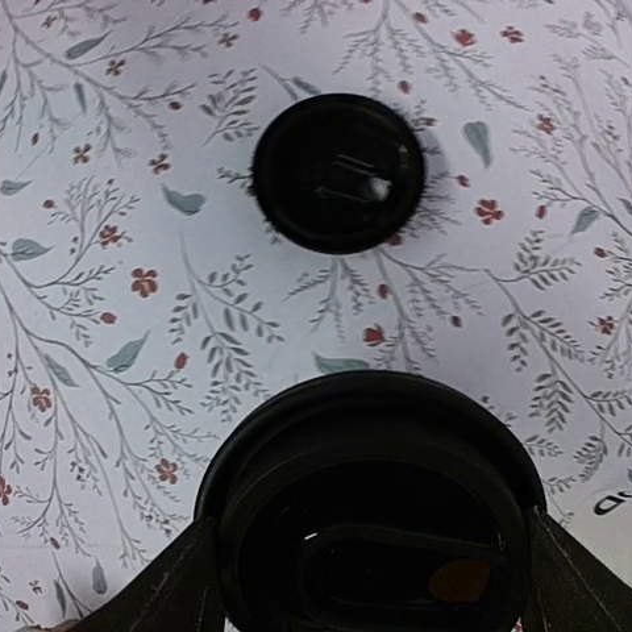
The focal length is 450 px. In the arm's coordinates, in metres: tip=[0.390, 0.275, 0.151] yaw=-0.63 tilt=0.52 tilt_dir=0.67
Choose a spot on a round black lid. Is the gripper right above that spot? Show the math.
Round black lid: at (370, 497)
Spot straight below the gripper: (371, 542)
Error right in the image ≈ 0.001 m
Error up in the image ≈ 0.011 m
Image right, in the arm's axes = (cos(yaw), sin(yaw)) = (cos(-0.63), sin(-0.63)) = (0.808, -0.589)
Image up, in the arm's axes = (-sin(yaw), cos(yaw)) = (0.589, 0.808)
Move = error right × image right + error up × image up = 0.001 × (0.808, -0.589) + 0.011 × (0.589, 0.808) = (0.007, 0.008) m
Target = tip + move = (0.390, 0.275) + (0.007, 0.008) = (0.397, 0.283) m
Distance to move = √(0.007² + 0.008²) = 0.011 m
Lined up (within 0.02 m)? 0.011 < 0.02, so yes
